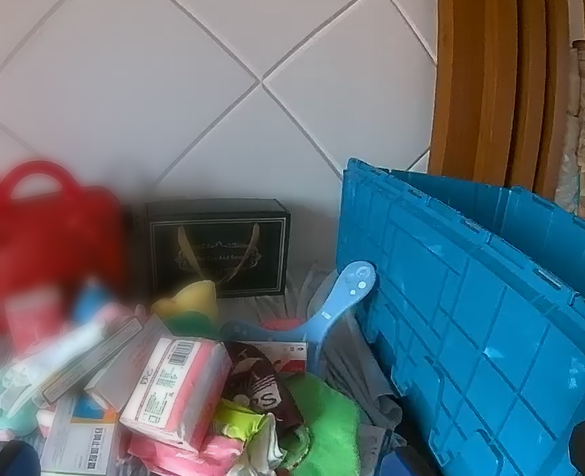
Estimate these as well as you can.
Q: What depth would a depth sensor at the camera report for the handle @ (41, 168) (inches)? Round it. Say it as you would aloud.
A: Twenty-four inches
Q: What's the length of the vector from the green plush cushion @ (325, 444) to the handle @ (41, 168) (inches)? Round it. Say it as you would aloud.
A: Twenty-five inches
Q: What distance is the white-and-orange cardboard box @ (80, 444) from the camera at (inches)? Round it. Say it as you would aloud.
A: Fourteen inches
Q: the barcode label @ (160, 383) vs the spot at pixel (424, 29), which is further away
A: The spot at pixel (424, 29)
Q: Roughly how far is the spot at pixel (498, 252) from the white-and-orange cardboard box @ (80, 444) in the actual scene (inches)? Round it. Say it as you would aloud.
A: Eighteen inches
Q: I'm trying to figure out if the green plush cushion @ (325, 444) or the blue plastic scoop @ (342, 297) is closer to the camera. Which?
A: The green plush cushion
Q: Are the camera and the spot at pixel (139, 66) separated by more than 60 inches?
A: No
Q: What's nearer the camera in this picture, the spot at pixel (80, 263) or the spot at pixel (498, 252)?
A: The spot at pixel (498, 252)
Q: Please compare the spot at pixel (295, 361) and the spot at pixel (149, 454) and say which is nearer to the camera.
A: The spot at pixel (149, 454)
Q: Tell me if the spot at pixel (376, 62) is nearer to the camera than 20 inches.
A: No
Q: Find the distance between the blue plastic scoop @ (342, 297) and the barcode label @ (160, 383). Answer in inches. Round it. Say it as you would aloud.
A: Eleven inches
